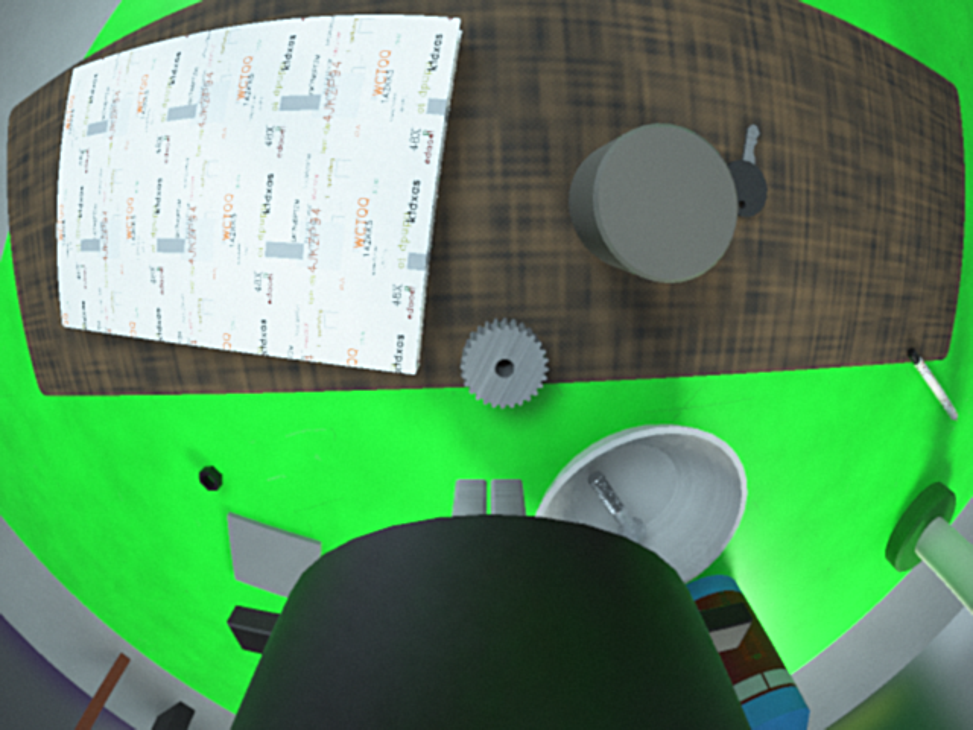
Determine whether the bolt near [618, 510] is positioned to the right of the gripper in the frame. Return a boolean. True
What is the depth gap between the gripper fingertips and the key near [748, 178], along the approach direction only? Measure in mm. Around 75 mm to go.
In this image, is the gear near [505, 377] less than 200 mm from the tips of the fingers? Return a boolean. True
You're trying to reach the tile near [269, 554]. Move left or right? Going by the photo, left.
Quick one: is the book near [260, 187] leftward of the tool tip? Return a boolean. True
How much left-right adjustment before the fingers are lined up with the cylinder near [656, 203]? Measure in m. For the cylinder near [656, 203]: 0.054 m to the right.
